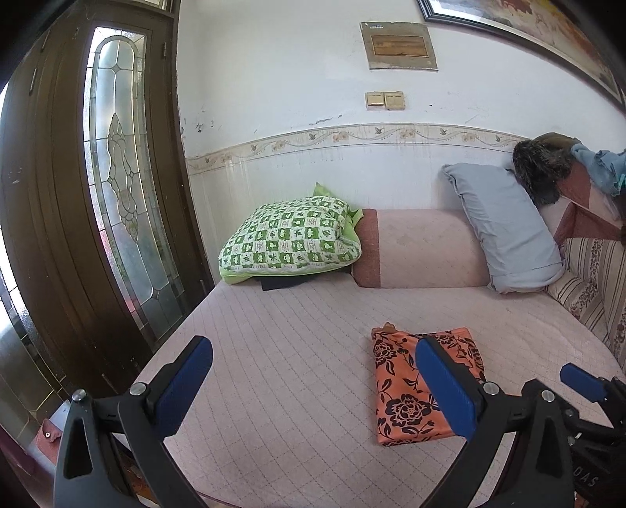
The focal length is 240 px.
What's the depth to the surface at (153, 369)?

0.515 m from the camera.

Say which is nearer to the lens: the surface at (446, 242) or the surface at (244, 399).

The surface at (244, 399) is closest.

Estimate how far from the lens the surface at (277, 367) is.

I'd say 0.516 m.

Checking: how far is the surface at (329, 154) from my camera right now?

Close to 0.991 m.

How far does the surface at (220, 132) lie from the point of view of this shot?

Maybe 1.049 m.

